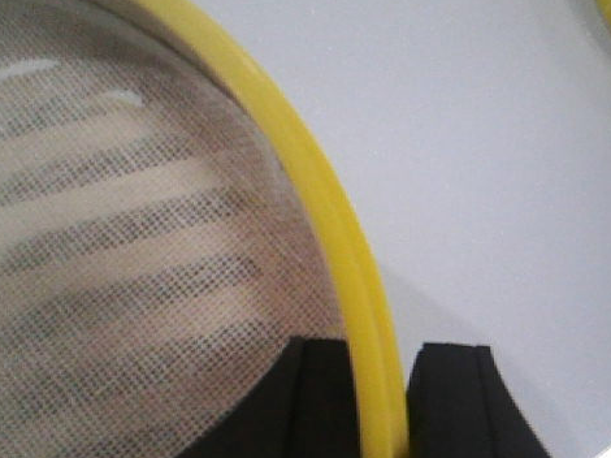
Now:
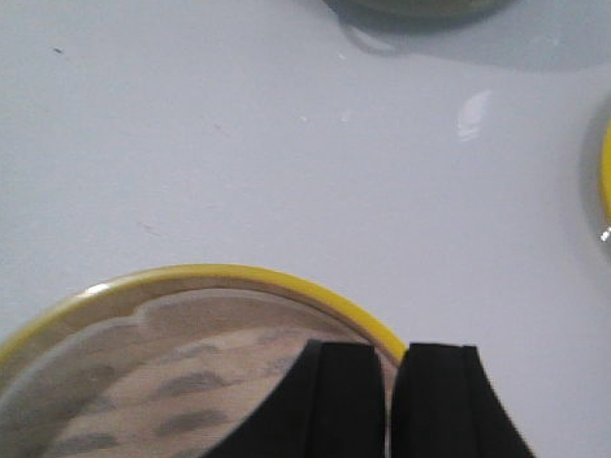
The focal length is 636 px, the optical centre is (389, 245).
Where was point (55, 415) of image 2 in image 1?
out of view
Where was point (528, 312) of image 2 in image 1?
[475, 107]
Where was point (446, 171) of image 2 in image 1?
out of view
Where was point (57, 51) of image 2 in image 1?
out of view
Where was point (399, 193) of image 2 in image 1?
out of view
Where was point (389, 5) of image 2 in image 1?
out of view
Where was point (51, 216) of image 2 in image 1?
out of view
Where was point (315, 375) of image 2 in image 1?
on the gripper
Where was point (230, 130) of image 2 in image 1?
out of view
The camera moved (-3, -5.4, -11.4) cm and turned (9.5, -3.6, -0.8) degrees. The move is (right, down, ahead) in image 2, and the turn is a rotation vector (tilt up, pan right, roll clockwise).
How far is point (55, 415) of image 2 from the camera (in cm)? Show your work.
Same point in image 1: out of view, so can't triangulate
Depth by eye ≈ 27.5 cm
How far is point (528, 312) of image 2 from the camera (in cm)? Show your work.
Same point in image 1: (475, 107)
Lens distortion: small
Corrected for the turn = (475, 107) rotated by (-9.5, 3.6, 0.8) degrees = (515, 215)
Parallax in y = 215 − 312 = -97 px
Pixels from centre = 215 − 245 = -30 px
Depth = (focal length × move down − pixels from centre × move ahead) ÷ parallax = (636 × (-5.4) − (-30) × (-11.4)) ÷ (-97) = (-3434.4 − 342) ÷ (-97) = -3776.4 ÷ (-97) = 38.9 cm
